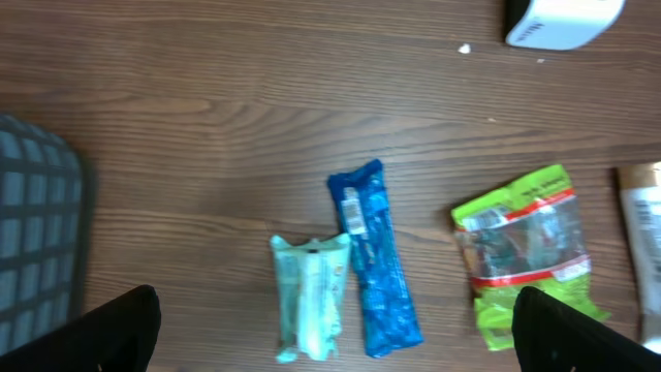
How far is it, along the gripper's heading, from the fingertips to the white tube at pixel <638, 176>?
24.9 cm
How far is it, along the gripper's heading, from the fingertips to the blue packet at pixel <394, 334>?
16.7 cm
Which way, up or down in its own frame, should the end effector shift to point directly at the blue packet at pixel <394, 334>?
down
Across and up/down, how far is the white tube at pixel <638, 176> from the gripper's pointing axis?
32.3 cm right and 7.1 cm down
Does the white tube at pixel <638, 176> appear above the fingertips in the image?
yes
